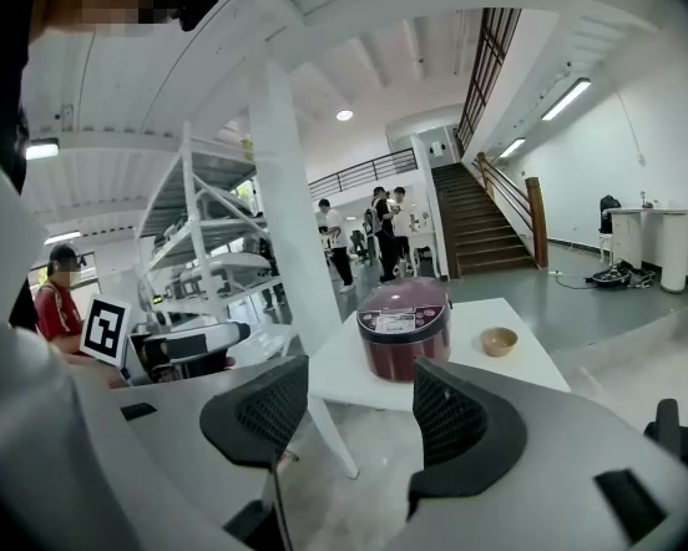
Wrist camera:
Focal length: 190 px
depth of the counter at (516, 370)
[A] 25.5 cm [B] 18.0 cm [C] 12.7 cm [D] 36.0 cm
D
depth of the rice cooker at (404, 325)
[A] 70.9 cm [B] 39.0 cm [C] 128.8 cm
B
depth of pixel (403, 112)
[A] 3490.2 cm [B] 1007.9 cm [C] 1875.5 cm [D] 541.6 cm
D
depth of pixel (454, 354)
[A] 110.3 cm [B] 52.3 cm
B
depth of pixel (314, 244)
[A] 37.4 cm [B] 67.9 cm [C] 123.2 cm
C
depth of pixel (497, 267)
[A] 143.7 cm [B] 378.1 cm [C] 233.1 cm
C
